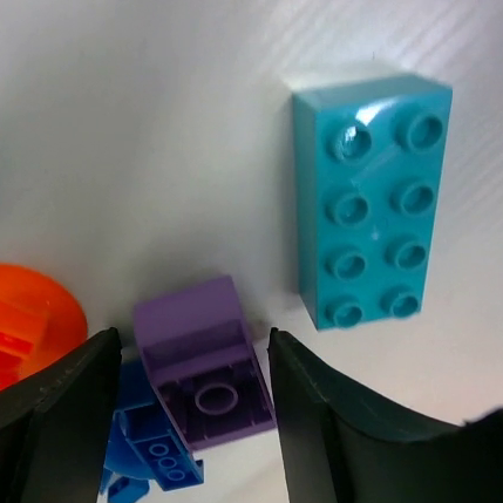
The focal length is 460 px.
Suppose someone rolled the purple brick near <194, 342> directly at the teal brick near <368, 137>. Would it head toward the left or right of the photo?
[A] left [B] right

B

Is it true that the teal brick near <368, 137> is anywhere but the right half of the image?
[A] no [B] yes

A

